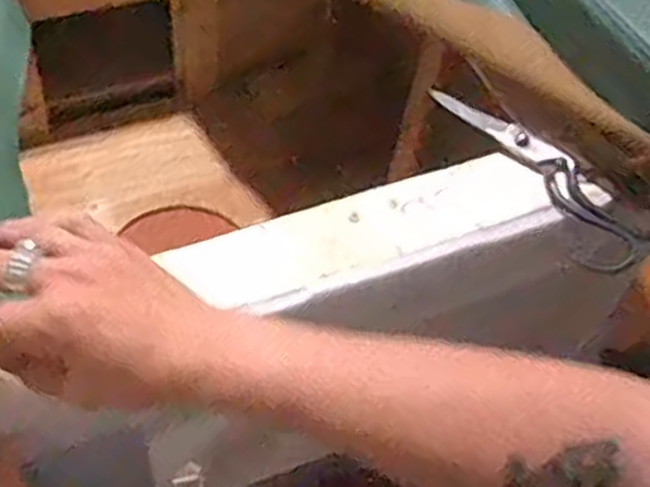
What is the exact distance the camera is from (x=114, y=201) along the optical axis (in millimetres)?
1106

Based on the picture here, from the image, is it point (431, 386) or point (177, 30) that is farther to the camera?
point (177, 30)

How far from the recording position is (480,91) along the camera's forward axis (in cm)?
68.6

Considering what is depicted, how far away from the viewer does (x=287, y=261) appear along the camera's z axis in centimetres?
56.8

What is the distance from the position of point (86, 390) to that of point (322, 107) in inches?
30.40

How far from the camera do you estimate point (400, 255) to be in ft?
1.894

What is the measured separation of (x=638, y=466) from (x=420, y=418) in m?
0.104

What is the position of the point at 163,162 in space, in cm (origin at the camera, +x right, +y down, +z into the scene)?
(-23.4, -11.8, 114.9)

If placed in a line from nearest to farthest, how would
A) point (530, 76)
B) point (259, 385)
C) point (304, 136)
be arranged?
point (259, 385), point (530, 76), point (304, 136)

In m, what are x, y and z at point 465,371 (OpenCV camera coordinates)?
(0.074, 0.068, 0.437)

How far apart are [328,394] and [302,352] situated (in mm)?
27

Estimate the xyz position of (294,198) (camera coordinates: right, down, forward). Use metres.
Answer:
(-0.047, -0.069, 1.245)

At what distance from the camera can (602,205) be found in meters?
0.621

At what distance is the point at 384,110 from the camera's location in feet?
3.684

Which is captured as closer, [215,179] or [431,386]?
[431,386]

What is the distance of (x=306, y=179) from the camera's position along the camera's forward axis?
48.27 inches

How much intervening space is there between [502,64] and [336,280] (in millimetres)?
231

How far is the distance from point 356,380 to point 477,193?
0.762 ft

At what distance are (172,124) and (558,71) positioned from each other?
2.279 ft

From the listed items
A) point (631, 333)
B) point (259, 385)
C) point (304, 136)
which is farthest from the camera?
point (304, 136)

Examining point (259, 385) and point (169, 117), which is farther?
point (169, 117)

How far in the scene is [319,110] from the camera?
45.57 inches

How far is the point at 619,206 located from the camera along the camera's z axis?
615 millimetres
